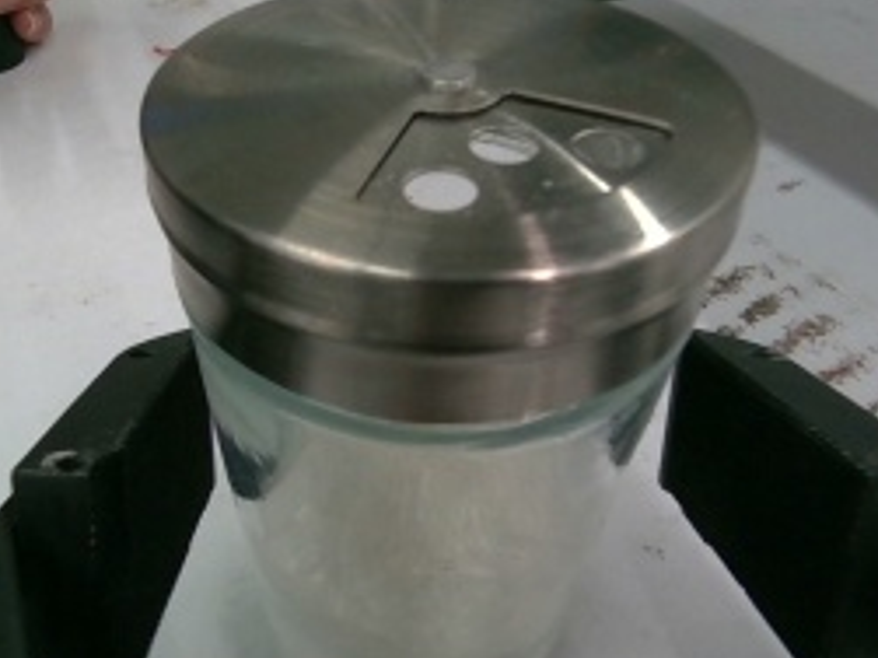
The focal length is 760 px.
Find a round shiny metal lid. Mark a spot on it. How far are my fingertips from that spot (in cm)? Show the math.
Where the fingertips would meet: pixel (430, 382), depth: about 11.2 cm
Round shiny metal lid: pixel (449, 155), depth: about 5.4 cm
Ahead = object depth - fingertip depth = 5.4 - 11.2 = -5.8 cm
Right of the fingertips: about -0.3 cm
Down from the fingertips: about -1.9 cm
Total distance = sqrt(ahead^2 + right^2 + down^2) = sqrt((-5.8)^2 + (-0.3)^2 + (-1.9)^2) = 6.1 cm
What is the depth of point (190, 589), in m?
0.139
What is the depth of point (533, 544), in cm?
7.3
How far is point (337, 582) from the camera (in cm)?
7.9
